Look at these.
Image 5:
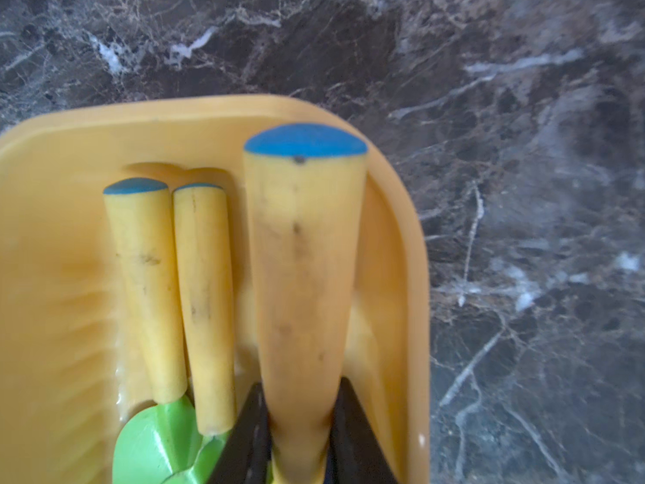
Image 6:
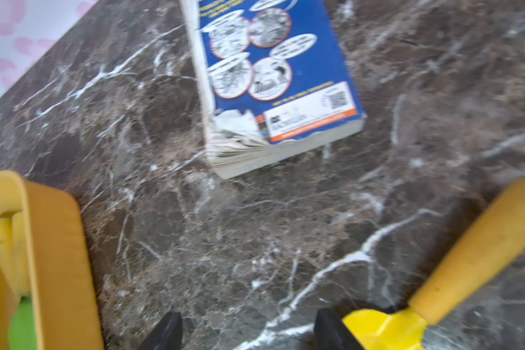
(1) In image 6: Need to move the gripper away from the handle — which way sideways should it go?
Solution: left
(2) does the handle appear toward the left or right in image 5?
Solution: left
